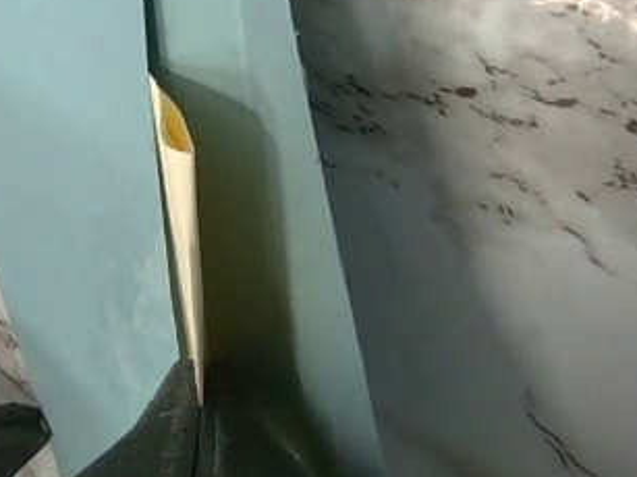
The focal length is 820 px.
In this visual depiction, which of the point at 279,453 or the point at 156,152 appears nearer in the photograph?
the point at 279,453

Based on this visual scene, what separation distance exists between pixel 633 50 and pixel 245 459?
2.35 inches

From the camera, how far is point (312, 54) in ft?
0.343

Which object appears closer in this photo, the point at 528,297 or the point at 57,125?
the point at 528,297

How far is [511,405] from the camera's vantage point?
0.344 ft

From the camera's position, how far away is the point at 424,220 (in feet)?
0.335

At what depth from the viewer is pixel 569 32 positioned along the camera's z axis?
81 millimetres

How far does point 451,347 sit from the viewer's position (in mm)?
108

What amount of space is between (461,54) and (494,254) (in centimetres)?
2.3

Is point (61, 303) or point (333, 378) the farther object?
point (61, 303)

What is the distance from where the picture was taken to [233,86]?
0.103 meters

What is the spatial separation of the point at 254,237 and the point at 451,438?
1.55 inches

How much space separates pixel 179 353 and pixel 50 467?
0.452 feet

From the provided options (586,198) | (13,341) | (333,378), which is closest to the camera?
(586,198)

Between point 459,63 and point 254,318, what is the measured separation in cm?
5.0

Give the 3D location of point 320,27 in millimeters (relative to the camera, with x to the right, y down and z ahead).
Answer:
(0, -26, 101)

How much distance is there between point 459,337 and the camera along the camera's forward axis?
4.17 inches

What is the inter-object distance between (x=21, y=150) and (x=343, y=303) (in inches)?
3.43

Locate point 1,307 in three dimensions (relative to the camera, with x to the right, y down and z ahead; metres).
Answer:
(-0.089, 0.020, 0.222)

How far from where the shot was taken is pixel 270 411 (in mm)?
126

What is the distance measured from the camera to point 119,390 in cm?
17.8

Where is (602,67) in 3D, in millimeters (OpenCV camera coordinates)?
(27, -16, 80)

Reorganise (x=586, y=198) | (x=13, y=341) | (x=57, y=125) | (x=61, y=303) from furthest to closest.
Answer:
(x=13, y=341)
(x=61, y=303)
(x=57, y=125)
(x=586, y=198)
